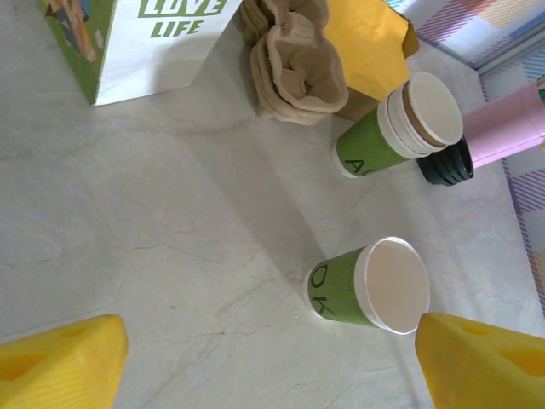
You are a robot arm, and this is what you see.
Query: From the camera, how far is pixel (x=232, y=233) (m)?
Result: Roughly 0.36 metres.
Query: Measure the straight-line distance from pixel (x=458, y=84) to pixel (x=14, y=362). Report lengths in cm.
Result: 89 centimetres
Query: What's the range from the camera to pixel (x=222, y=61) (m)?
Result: The camera is 0.41 metres from pixel (x=222, y=61).
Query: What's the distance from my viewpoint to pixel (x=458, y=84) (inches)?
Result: It's roughly 29 inches from the lens.
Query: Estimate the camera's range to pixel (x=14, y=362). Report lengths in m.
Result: Its depth is about 0.07 metres.
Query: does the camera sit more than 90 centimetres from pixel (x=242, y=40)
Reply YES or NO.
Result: NO
